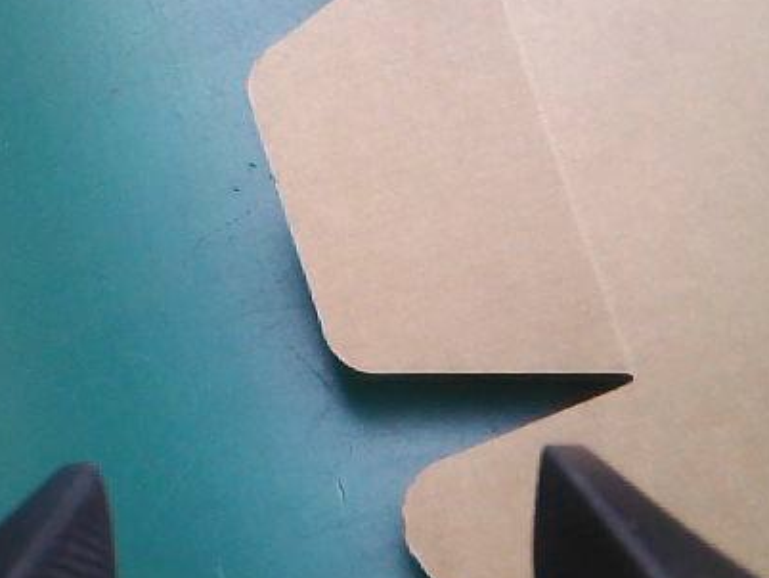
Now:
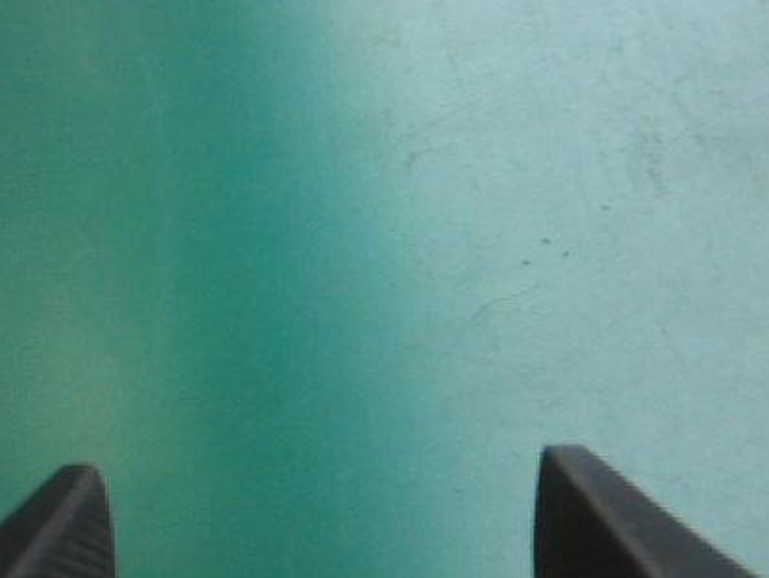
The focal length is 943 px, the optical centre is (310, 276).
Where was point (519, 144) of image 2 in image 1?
[215, 67]
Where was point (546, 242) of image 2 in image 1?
[251, 165]
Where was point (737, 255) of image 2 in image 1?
hidden
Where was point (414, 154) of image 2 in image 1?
[114, 88]
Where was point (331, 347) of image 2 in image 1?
[60, 302]
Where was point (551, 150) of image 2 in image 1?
[246, 70]
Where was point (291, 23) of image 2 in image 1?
out of view
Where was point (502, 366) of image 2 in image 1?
[224, 294]
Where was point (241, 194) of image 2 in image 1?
out of view
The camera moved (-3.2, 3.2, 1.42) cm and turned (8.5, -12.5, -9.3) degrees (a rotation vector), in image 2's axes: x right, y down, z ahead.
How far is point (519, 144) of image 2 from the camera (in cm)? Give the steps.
Match in image 1: (215, 67)
Lens distortion: small
Corrected for the turn = (215, 67) rotated by (-8.5, 12.5, 9.3) degrees = (444, 214)
Parallax in x = 444 - 519 = -75 px
Pixels from centre = 444 - 310 = 134 px
Depth = (focal length · move right - pixels from centre · move ahead) / parallax = (943 · (-3.2) - 134 · 1.42) / (-75) = (-3017.6 - 190.28) / (-75) = -3207.88 / (-75) = 42.8 cm
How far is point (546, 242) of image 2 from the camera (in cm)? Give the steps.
Match in image 1: (251, 165)
Lens distortion: small
Corrected for the turn = (251, 165) rotated by (-8.5, 12.5, 9.3) degrees = (465, 314)
Parallax in x = 465 - 546 = -81 px
Pixels from centre = 465 - 310 = 155 px
Depth = (focal length · move right - pixels from centre · move ahead) / parallax = (943 · (-3.2) - 155 · 1.42) / (-81) = (-3017.6 - 220.1) / (-81) = -3237.7 / (-81) = 40.0 cm
